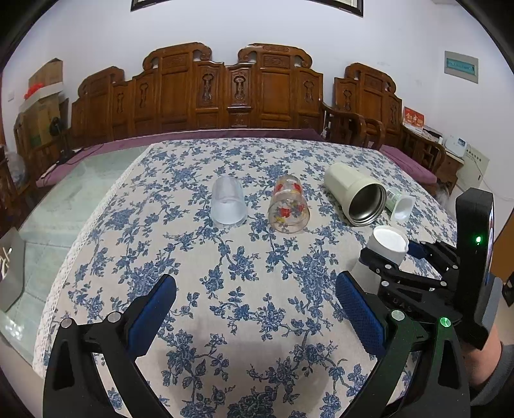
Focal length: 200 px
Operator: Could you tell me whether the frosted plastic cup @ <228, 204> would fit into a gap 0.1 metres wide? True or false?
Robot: true
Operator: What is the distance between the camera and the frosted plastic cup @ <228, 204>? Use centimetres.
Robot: About 30.6 centimetres from the camera.
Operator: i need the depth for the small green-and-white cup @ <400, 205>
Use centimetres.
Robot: Depth: 35.1 centimetres.
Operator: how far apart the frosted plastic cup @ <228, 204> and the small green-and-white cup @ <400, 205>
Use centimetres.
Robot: Around 36.4 centimetres.
